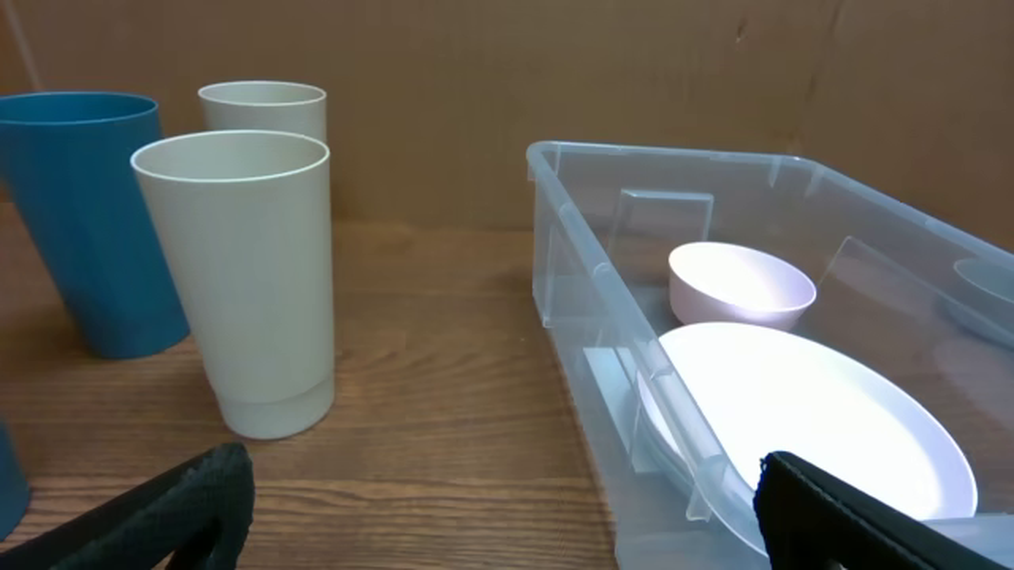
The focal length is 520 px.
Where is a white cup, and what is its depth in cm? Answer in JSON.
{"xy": [233, 182], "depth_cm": 22.2}
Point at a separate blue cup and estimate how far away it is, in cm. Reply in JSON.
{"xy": [72, 133], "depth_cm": 27.8}
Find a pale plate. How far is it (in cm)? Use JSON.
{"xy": [786, 396], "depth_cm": 35.1}
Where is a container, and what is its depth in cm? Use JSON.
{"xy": [631, 200], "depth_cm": 46.9}
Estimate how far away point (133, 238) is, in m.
0.32
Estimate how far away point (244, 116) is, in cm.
35.7
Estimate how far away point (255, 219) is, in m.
0.23
